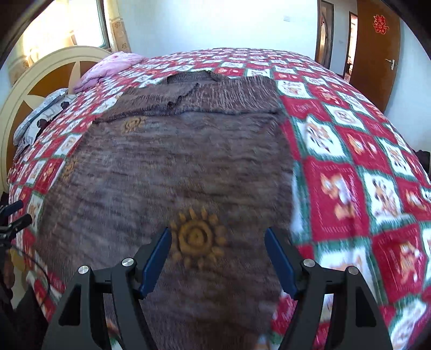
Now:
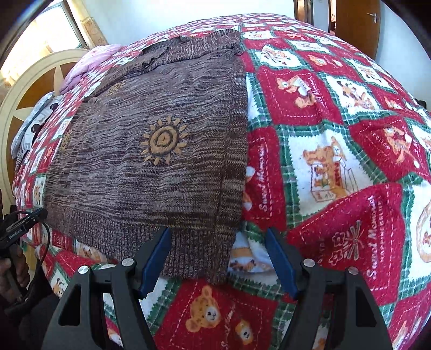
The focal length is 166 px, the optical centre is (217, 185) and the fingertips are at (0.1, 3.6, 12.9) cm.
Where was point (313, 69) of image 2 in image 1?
[353, 160]
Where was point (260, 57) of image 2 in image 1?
[304, 136]
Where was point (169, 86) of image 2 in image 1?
[202, 156]
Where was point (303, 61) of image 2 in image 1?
[345, 146]
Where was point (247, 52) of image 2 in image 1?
[289, 121]
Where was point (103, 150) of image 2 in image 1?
[116, 217]
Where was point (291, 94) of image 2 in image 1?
[333, 200]
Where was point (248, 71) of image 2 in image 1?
[293, 157]
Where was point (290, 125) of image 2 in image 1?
[326, 241]
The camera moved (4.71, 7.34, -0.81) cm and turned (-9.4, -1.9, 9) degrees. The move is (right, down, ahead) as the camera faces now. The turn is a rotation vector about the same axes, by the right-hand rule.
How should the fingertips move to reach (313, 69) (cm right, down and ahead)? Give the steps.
Match in image 1: (353, 160)
Lens distortion: too large to triangulate
Depth ≈ 15.9 cm
Right of the camera ≈ 13.5 cm
Down from the camera ≈ -16.3 cm
Offset = (right, down, depth) - fingertips = (13.5, -16.3, 15.9) - (0.1, 3.6, 12.9) = (13.4, -19.9, 3.0) cm
Is that point where the fingertips would close? no
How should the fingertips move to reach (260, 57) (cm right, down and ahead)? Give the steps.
Match in image 1: (304, 136)
Lens distortion: large, but it has little effect on this depth
Corrected for the turn = (304, 136) rotated by (9.4, 1.9, -9) degrees = (306, 88)
Shift in x = 306 - 260 = 46 px
Pixels from centre = 306 - 217 = 89 px
Depth = (focal length * move right - pixels from centre * move ahead) / shift = (166 * 4.71 - 89 * (-0.81)) / 46 = (781.86 - (-72.09)) / 46 = 853.95 / 46 = 18.6 cm
Right of the camera ≈ 6.4 cm
Down from the camera ≈ -18.9 cm
Offset = (right, down, depth) - fingertips = (6.4, -18.9, 18.6) - (0.1, 3.6, 12.9) = (6.3, -22.5, 5.7) cm
Is that point where the fingertips would close? no
